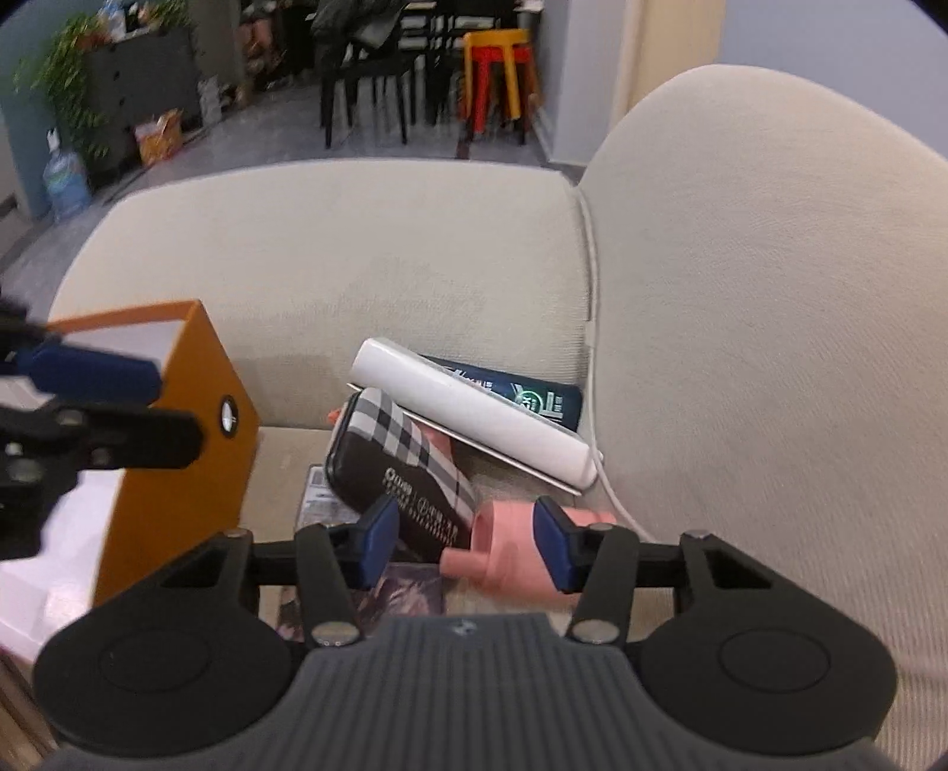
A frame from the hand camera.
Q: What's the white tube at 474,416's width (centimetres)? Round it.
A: About 3cm across.
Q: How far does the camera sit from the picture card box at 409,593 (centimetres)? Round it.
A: 23cm or so.
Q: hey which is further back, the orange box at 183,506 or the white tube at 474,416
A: The white tube, by depth.
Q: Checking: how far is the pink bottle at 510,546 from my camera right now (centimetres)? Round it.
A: Roughly 22cm.
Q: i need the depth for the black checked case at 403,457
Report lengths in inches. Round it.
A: 9in or so.
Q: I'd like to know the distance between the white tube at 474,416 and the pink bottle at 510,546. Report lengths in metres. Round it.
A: Looks like 0.08m.
